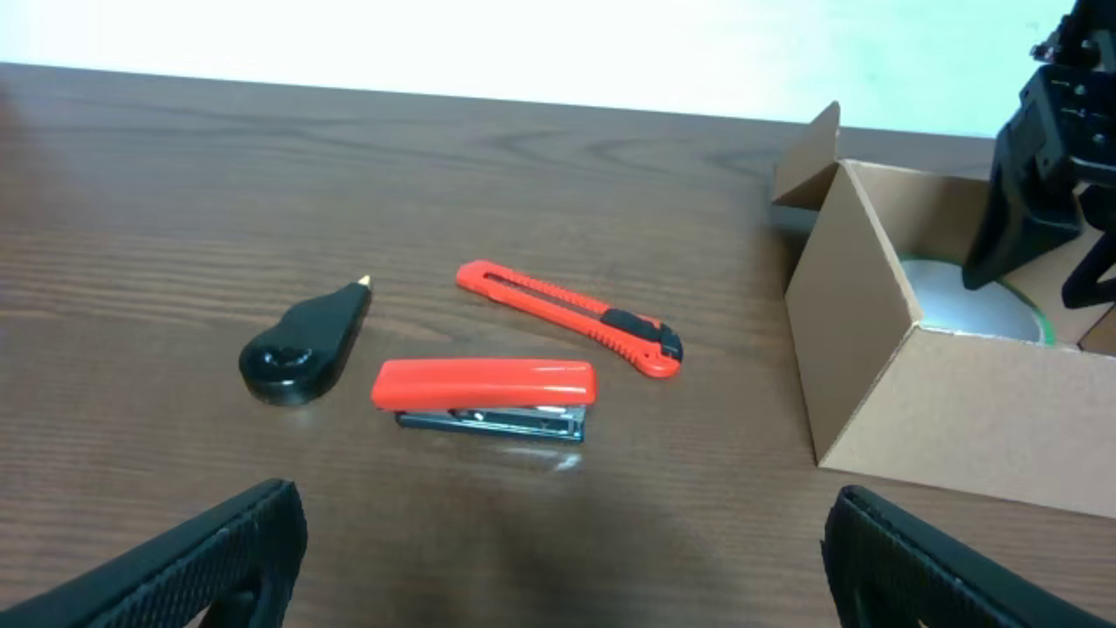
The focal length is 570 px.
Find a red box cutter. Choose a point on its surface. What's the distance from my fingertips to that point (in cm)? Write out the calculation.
Where the fingertips would meet: at (557, 516), depth ≈ 9.5 cm
Red box cutter: at (567, 318), depth ≈ 33.0 cm
Ahead = object depth − fingertip depth = 33.0 − 9.5 = 23.5 cm
Right of the fingertips ≈ 0.3 cm
Down from the fingertips ≈ -3.2 cm
Straight-line distance = √(ahead² + right² + down²) = √(23.5² + 0.3² + (-3.2)²) = 23.7 cm
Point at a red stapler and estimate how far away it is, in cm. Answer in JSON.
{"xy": [485, 393], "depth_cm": 25.6}
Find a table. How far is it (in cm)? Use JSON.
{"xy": [558, 559], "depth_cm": 23.5}
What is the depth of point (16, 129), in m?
0.466
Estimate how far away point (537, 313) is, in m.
0.336
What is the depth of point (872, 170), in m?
0.312
